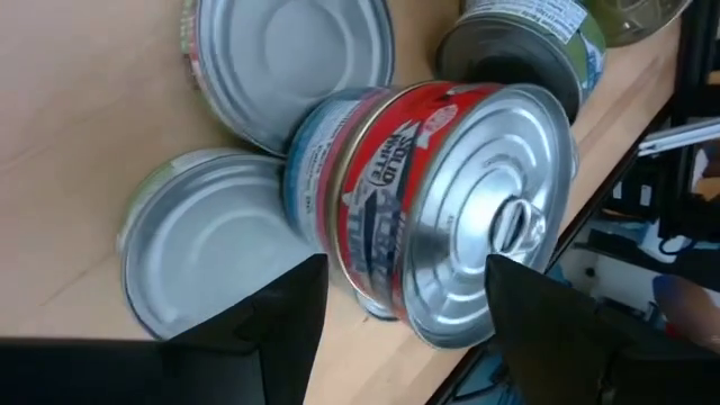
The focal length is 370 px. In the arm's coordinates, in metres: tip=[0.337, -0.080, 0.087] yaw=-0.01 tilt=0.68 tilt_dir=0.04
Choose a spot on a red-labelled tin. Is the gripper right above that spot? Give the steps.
Red-labelled tin: pixel (451, 203)
Where the gripper would land: (396, 268)
Offset right in the image ≈ 0.015 m
Offset up in the image ≈ 0.020 m
Image right, in the arm's axes = (cos(yaw), sin(yaw)) = (cos(-0.01), sin(-0.01)) = (1.000, -0.010)
Image up, in the arm's axes = (-sin(yaw), cos(yaw)) = (0.010, 1.000)
Move = offset right * image right + offset up * image up = 0.015 * (1.000, -0.010) + 0.020 * (0.010, 1.000) = (0.015, 0.020) m
New position = tip + move = (0.337, -0.080) + (0.015, 0.020) = (0.352, -0.060) m
Length of the move = sqrt(0.015^2 + 0.020^2) = 0.025 m
Lined up (within 0.02 m)? 0.025 >= 0.02, so no
